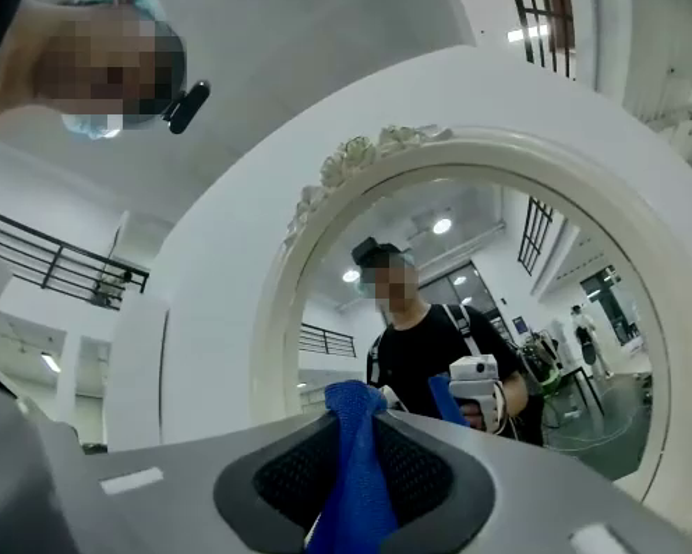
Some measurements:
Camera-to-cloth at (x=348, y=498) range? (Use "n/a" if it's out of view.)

about 2.6 inches

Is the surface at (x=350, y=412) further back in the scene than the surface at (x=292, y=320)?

no

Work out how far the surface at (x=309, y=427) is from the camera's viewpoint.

about 3.0 inches

